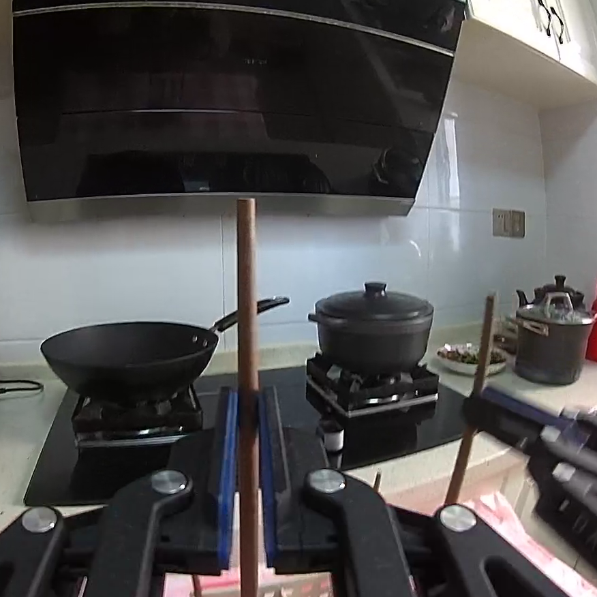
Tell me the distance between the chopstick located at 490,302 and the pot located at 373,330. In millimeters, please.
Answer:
My estimate is 548 millimeters.
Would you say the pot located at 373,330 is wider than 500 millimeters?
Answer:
no
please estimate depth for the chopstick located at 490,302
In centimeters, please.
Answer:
Around 16.7 centimeters.
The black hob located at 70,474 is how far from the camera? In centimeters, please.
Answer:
52.4 centimeters, roughly.
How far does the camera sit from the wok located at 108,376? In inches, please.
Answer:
The wok located at 108,376 sits about 23.0 inches away.
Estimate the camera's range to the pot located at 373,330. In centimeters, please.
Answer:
I'd estimate 70.2 centimeters.
